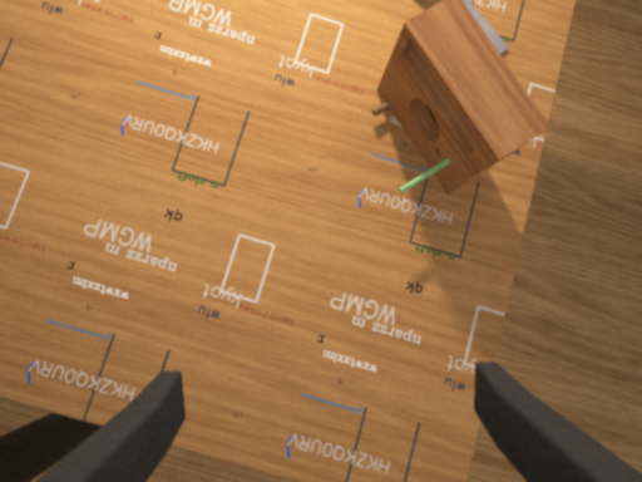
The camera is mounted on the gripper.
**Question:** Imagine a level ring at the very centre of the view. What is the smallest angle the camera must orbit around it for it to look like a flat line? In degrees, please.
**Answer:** 81

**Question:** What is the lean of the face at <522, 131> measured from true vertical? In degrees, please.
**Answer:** 90

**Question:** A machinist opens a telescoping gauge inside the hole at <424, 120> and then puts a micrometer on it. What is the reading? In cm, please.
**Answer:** 5

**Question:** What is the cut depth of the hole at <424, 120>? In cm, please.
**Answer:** 2

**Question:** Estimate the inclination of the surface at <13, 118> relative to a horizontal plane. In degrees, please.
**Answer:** 0

